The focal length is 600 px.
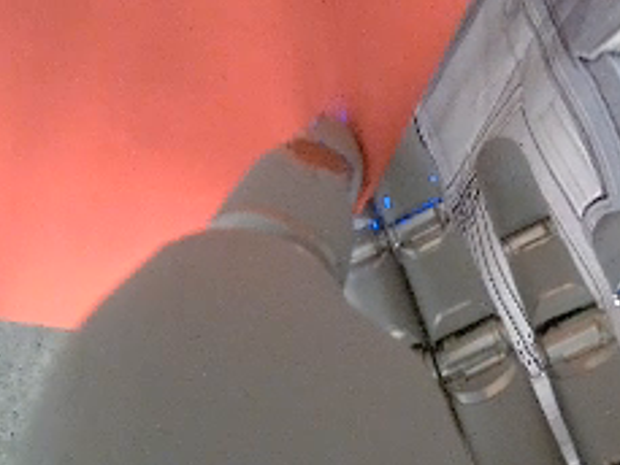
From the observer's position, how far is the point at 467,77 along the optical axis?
57.6cm

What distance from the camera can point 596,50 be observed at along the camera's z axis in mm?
430

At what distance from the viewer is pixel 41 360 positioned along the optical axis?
0.82m

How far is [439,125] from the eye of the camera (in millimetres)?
626
